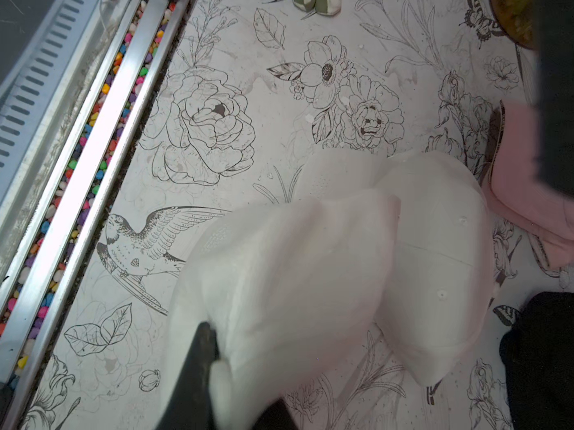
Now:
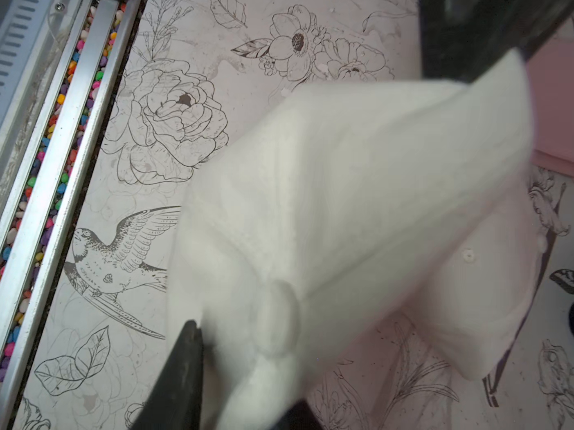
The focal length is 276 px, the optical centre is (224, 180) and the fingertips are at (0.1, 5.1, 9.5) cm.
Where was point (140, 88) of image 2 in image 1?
[180, 91]
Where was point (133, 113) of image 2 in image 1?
[171, 114]
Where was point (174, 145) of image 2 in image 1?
[205, 151]
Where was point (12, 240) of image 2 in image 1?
[51, 216]
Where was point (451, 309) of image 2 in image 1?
[418, 331]
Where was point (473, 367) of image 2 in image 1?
[425, 376]
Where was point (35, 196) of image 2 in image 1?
[75, 179]
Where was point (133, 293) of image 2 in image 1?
[156, 278]
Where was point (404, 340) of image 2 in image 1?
[372, 345]
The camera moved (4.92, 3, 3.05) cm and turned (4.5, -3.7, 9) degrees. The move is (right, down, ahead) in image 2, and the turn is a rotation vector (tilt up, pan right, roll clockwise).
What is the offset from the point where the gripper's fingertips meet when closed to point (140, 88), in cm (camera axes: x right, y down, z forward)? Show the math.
Match in image 1: (180, 91)
Lens distortion: small
Corrected for the turn = (180, 91) rotated by (-4.5, 3.7, -9) degrees = (188, 121)
Parallax in x = 188 - 140 = 48 px
Pixels from centre = 188 - 224 = -36 px
Depth = (focal length * move right - pixels from centre * move ahead) / parallax = (276 * 4.92 - (-36) * 3.05) / 48 = (1357.92 - (-109.8)) / 48 = 1467.72 / 48 = 30.6 cm
Right of the camera: about -9.3 cm
Down from the camera: about -9.5 cm
From the fingertips = (right, down, depth) - fingertips = (-9.3, -9.5, 30.6) - (0.1, 5.1, 9.5) = (-9.4, -14.6, 21.1) cm
Would closing now pinch that exact spot? no
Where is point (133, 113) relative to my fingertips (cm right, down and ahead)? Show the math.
Match in image 1: (171, 114)
Lens distortion: small
Corrected for the turn = (171, 114) rotated by (-4.5, 3.7, -9) degrees = (182, 144)
Parallax in x = 182 - 133 = 49 px
Pixels from centre = 182 - 224 = -42 px
Depth = (focal length * move right - pixels from centre * move ahead) / parallax = (276 * 4.92 - (-42) * 3.05) / 49 = (1357.92 - (-128.1)) / 49 = 1486.02 / 49 = 30.3 cm
Right of the camera: about -10.0 cm
Down from the camera: about -6.9 cm
From the fingertips = (right, down, depth) - fingertips = (-10.0, -6.9, 30.3) - (0.1, 5.1, 9.5) = (-10.1, -12.0, 20.8) cm
Would closing now pinch that exact spot? no
